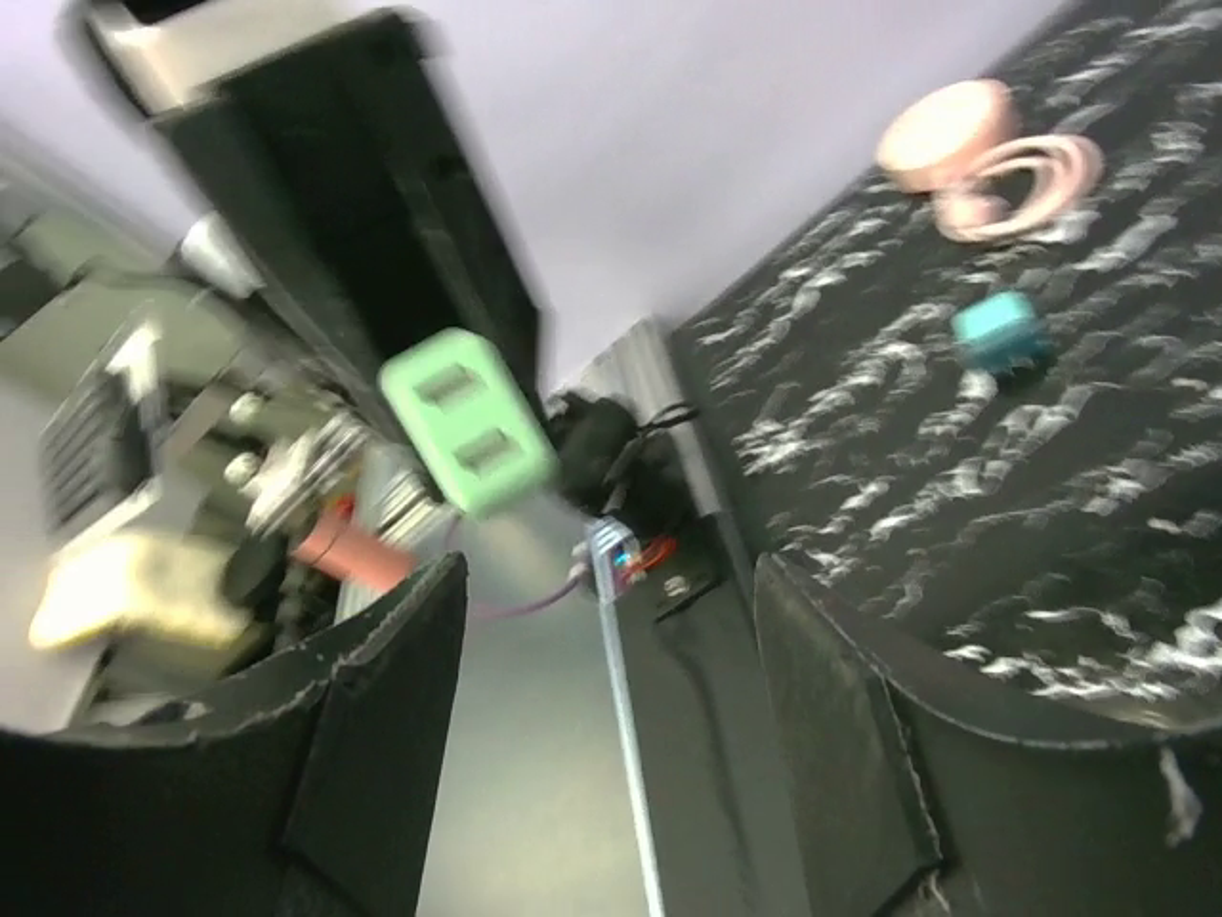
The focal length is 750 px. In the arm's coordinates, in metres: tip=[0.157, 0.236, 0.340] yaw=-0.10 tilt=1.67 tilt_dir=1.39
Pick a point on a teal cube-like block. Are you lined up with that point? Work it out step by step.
Teal cube-like block: at (999, 333)
Going straight down, the gripper lands: below the image
Offset right in the image ~ 0.100 m
Offset up in the image ~ 0.319 m
Image right, in the arm's axes = (cos(yaw), sin(yaw)) = (cos(-0.10), sin(-0.10)) = (0.995, -0.100)
Image up, in the arm's axes = (-sin(yaw), cos(yaw)) = (0.100, 0.995)
Move = offset right * image right + offset up * image up = 0.100 * (0.995, -0.100) + 0.319 * (0.100, 0.995) = (0.131, 0.307) m
Goal = tip + move = (0.157, 0.236) + (0.131, 0.307) = (0.288, 0.543) m
Length of the move = sqrt(0.131**2 + 0.307**2) = 0.334 m
Lined up (within 0.02 m)? 0.334 >= 0.02, so no
